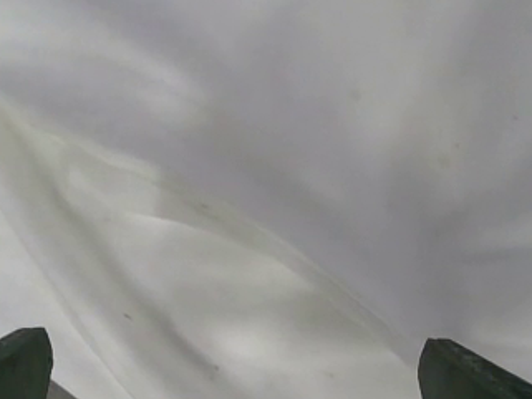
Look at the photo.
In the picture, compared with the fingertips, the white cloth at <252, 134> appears higher.
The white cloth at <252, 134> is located 0.081 m from the end effector's fingertips.
